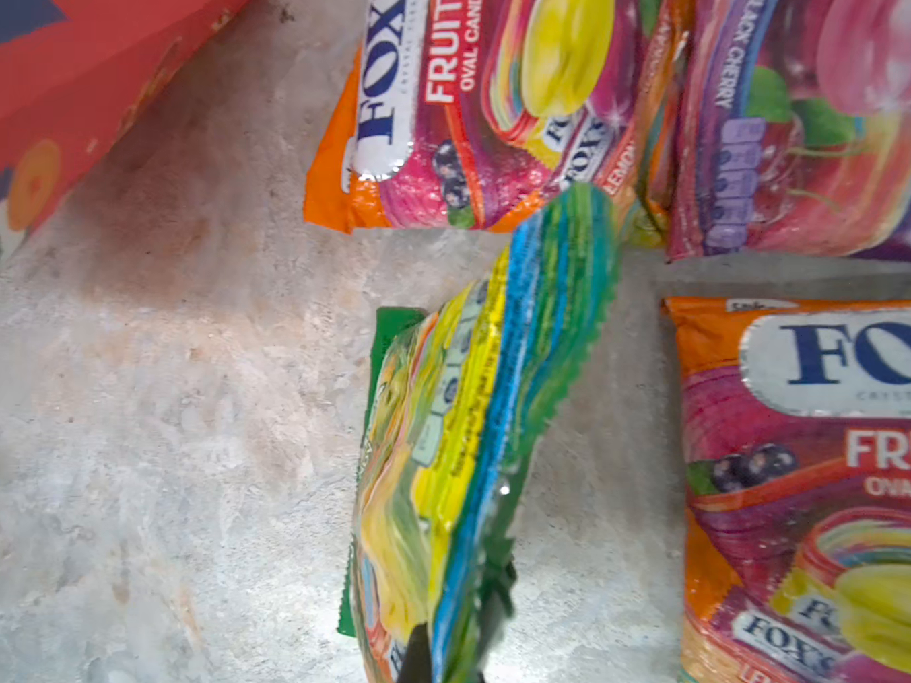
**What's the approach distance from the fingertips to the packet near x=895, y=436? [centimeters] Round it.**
Approximately 5 centimeters.

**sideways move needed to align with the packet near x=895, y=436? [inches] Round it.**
Something like 5 inches to the right.

